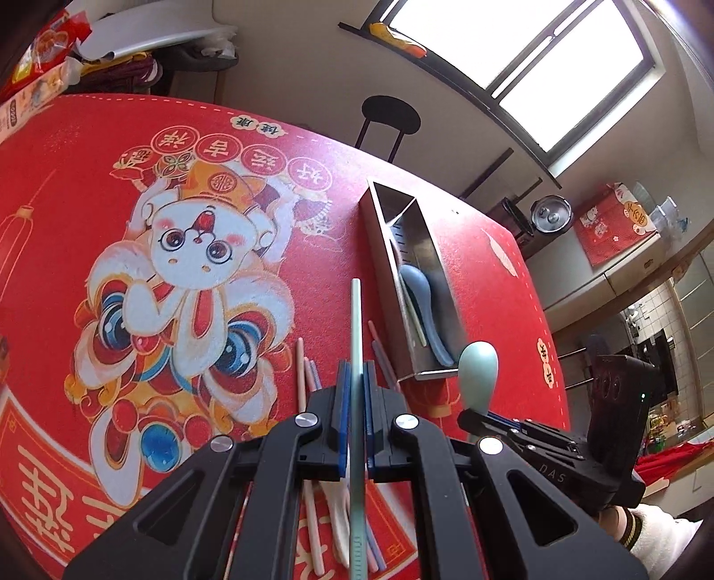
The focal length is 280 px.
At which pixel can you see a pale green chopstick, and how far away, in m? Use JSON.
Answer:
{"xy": [356, 330], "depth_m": 0.140}

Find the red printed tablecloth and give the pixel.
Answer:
(67, 277)

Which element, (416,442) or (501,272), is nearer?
(416,442)

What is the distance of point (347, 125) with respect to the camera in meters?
1.066

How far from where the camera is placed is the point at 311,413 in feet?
0.271

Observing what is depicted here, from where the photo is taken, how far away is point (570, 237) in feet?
4.708

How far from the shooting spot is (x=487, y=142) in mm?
1124

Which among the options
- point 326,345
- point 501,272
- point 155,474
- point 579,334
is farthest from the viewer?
point 579,334

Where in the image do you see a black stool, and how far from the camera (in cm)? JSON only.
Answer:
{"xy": [391, 121], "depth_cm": 82.6}

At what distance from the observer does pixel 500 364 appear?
386 mm

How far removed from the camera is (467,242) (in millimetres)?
513

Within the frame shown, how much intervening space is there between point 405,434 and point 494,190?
1.705 metres

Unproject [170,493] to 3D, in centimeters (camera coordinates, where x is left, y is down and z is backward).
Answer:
(4.6, 4.8, -4.3)

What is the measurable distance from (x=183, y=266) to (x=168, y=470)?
0.183 meters

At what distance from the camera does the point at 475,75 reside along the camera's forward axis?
0.913 metres

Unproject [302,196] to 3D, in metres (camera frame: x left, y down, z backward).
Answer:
(0.070, -0.134, -0.347)

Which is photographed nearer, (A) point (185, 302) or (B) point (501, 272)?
(A) point (185, 302)

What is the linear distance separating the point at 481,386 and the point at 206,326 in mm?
237

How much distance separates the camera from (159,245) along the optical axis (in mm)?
220

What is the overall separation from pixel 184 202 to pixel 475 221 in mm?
592
